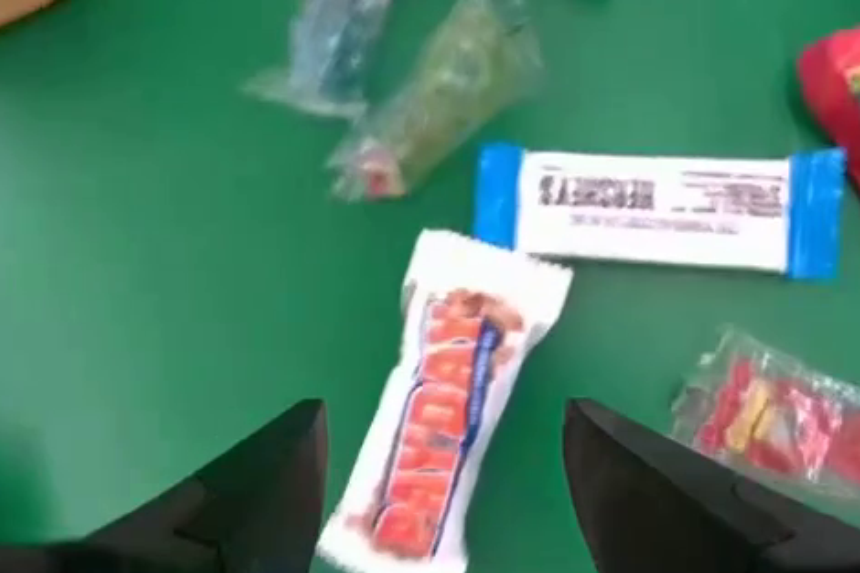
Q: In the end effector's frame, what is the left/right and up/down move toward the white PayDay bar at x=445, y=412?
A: 4 mm to the right, then 20 mm down
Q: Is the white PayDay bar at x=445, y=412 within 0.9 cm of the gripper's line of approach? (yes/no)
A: no
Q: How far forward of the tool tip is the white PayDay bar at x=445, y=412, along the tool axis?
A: ~44 mm
